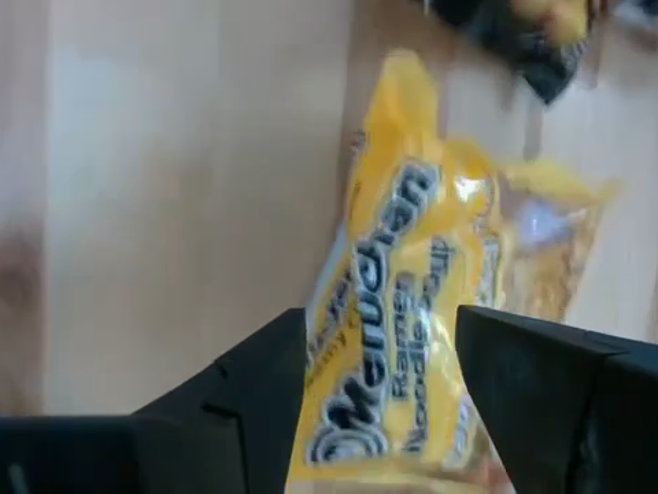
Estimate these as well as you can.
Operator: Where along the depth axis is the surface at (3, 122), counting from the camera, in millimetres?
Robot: Somewhere near 116 millimetres.
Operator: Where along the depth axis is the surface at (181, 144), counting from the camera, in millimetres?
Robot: Somewhere near 135 millimetres.
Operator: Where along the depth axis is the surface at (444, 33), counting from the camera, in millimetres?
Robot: Somewhere near 170 millimetres.
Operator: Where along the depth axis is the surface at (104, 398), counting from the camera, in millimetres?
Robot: Somewhere near 134 millimetres.
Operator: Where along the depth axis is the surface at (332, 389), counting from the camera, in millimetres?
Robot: Somewhere near 131 millimetres.
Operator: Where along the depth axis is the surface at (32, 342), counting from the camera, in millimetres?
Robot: Somewhere near 124 millimetres.
